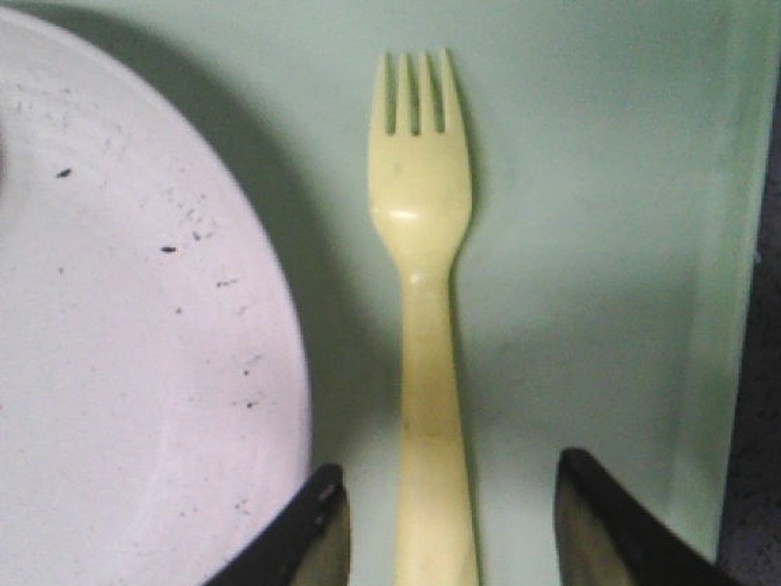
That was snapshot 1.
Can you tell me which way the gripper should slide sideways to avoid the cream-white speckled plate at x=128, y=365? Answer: right
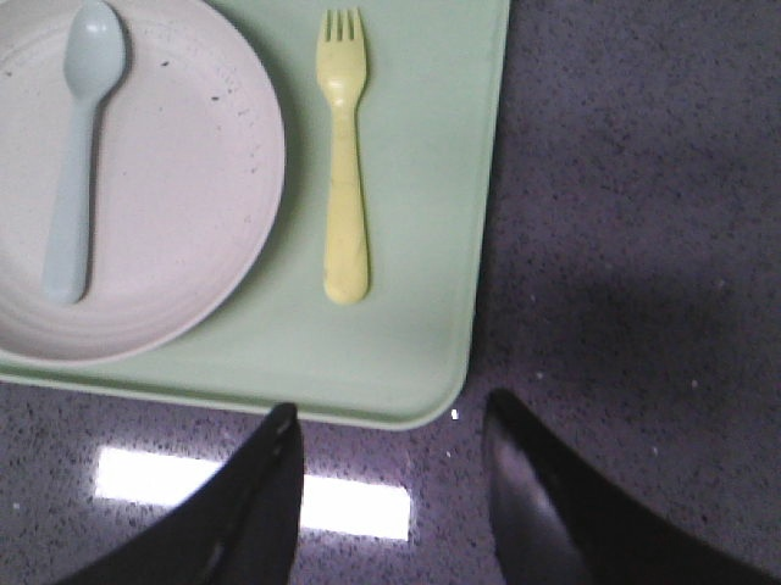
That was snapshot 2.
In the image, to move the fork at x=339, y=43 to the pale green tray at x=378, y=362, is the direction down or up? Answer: down
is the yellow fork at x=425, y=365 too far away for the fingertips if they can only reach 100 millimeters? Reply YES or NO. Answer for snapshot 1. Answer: NO
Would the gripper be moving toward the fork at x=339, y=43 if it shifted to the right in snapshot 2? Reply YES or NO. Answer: NO
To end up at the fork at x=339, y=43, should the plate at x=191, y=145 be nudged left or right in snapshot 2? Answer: right
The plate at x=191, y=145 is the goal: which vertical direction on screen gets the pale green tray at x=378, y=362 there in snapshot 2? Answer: up
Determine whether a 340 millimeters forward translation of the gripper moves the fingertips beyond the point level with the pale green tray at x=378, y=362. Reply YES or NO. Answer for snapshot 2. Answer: YES
